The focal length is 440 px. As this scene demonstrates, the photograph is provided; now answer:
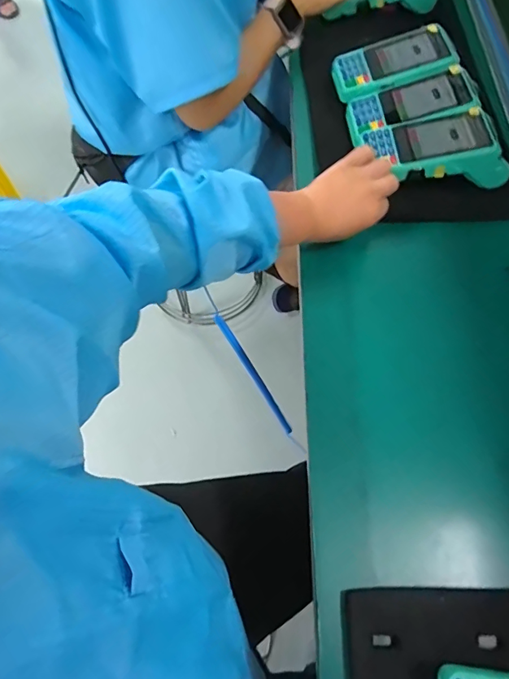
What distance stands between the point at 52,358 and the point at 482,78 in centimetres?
75.3

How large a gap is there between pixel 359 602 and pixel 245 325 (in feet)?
3.38

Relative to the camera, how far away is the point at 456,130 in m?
0.51

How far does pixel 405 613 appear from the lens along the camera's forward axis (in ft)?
1.21

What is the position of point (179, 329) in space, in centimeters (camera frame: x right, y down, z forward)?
(-22.9, -3.2, 133.1)

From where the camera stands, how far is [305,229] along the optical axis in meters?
0.47

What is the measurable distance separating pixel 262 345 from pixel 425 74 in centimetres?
88.9

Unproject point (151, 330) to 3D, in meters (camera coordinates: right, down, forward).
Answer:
(-0.317, -0.028, 1.337)

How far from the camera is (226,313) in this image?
137.3 cm

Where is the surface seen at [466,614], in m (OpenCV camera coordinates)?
(0.175, 0.227, 0.367)

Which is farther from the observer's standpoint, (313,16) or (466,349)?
(313,16)

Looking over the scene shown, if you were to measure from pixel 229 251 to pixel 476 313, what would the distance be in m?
0.29

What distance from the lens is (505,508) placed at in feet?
1.38

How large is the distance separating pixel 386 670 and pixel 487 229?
45.8cm

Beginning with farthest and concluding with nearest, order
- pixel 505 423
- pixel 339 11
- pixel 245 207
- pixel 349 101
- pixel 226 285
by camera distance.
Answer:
1. pixel 226 285
2. pixel 339 11
3. pixel 349 101
4. pixel 505 423
5. pixel 245 207

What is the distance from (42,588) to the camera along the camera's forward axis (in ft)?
0.57

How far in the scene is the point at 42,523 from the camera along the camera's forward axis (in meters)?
0.18

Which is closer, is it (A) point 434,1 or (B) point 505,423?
(B) point 505,423

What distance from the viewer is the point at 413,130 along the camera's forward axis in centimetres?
52.7

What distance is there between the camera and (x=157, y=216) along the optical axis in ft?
1.16

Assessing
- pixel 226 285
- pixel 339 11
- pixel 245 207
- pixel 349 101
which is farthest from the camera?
pixel 226 285

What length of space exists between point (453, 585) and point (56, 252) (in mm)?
406

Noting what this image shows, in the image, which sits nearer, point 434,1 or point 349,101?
point 349,101
